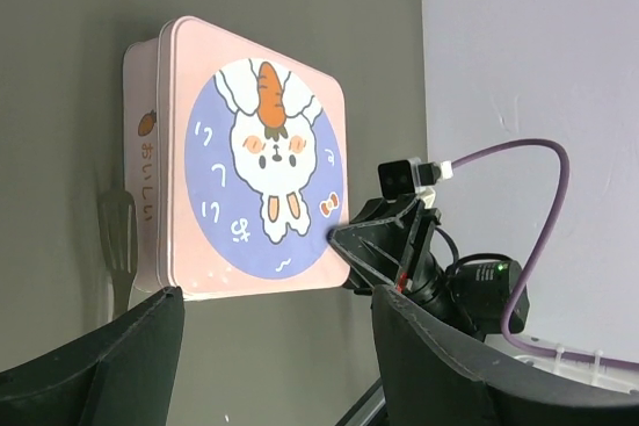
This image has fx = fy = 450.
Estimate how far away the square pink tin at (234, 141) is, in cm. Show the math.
Actual span ~ 18.4 cm
Opposite edges: (231, 33), (239, 295)
Apparent span = sqrt((239 - 231)**2 + (295 - 33)**2) = 262 px
Depth = focal length * actual span / apparent span = 450 * 18.4 / 262 = 31.6 cm
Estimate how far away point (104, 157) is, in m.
0.307
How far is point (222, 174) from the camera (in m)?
0.314
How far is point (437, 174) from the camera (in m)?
0.471
